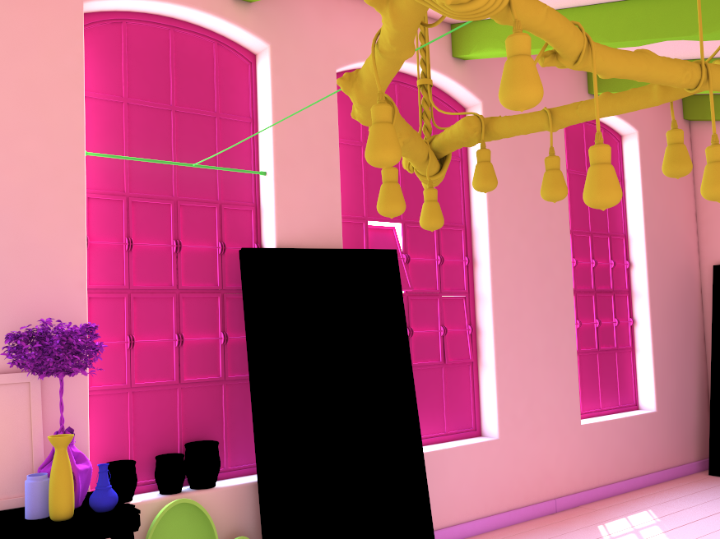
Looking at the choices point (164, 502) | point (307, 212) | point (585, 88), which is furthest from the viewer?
point (585, 88)

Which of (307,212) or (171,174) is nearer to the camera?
(171,174)

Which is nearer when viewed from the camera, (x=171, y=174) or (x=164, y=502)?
(x=164, y=502)

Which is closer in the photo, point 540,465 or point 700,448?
point 540,465

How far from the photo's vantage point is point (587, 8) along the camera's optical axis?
497cm

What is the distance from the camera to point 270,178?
16.2 feet

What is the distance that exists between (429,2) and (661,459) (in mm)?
6803

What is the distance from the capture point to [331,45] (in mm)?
5278

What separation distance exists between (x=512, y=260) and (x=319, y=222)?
6.49 ft

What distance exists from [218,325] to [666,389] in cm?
498

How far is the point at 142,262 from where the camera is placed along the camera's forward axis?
4.52 m

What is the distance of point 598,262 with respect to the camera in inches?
289

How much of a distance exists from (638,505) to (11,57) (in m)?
5.92

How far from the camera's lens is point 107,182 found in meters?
4.44

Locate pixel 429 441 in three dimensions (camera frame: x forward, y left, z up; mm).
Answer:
(5771, -555, -1369)

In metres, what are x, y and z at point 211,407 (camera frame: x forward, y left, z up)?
(4.71, 0.96, -0.90)

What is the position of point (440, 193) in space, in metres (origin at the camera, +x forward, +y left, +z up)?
(6.11, -0.67, 0.64)

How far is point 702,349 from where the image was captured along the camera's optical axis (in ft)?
26.2

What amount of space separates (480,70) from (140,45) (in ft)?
9.50

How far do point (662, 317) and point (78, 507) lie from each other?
238 inches

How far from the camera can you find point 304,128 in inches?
200

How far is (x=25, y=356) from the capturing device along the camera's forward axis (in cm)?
363

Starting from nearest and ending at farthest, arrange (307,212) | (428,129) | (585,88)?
(428,129)
(307,212)
(585,88)
